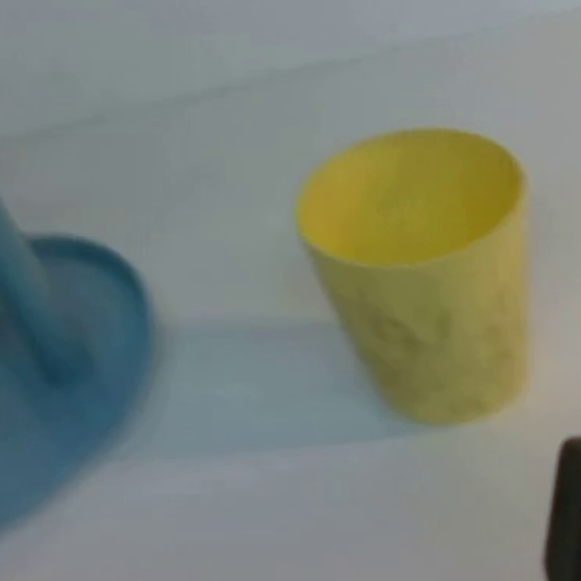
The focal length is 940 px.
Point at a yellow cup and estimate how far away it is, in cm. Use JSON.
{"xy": [423, 271], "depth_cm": 28.3}
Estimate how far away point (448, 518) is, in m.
0.316
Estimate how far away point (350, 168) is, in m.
0.342
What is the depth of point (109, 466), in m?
0.371
